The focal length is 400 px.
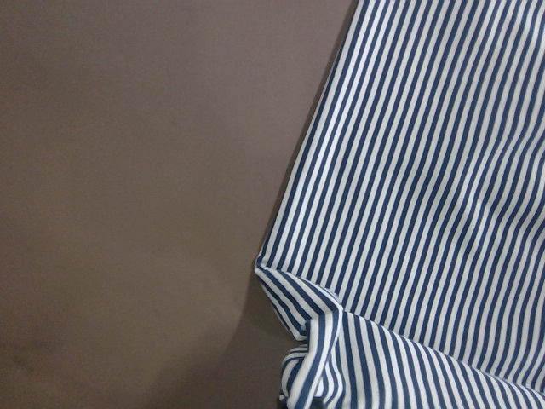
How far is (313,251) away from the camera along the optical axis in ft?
0.774

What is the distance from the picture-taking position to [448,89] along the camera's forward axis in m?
0.237

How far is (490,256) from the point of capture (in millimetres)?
245

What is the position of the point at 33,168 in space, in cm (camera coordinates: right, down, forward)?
(-14.2, -2.3, 23.4)

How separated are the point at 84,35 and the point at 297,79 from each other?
12.8 centimetres

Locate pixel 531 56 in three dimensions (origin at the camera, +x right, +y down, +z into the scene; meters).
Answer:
(0.156, -0.090, 0.237)

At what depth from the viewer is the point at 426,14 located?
0.770 feet

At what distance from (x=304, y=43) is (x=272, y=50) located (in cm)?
1.9

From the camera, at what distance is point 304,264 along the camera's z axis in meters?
0.235

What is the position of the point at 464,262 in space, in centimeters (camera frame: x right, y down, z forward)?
(11.8, 3.4, 24.4)

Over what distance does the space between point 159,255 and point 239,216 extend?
0.175 ft

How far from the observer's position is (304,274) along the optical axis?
0.235 metres

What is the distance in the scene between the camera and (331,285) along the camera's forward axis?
23.7 centimetres

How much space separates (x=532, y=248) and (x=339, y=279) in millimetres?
124

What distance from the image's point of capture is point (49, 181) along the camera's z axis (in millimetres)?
235

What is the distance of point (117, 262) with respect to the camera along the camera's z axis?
237 millimetres

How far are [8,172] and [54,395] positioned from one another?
0.136 meters

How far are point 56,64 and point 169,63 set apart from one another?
6.7 cm
